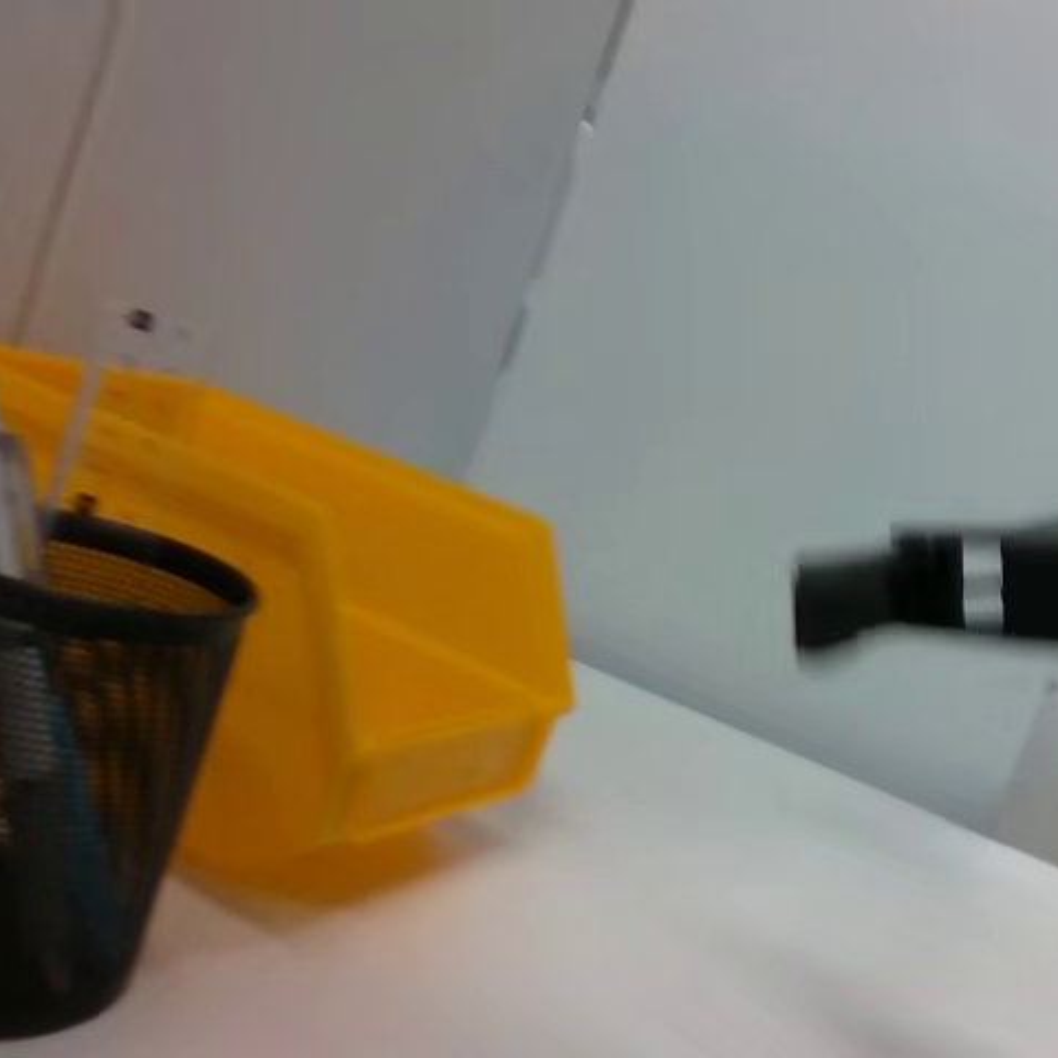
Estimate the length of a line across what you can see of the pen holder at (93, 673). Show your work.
Real span: about 12.4 cm
Edges: (106, 523), (106, 1006)
Span in pixels = 1006 - 523 = 483 px
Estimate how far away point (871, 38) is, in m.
0.829
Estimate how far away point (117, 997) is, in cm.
33.9
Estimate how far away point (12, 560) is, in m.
0.314
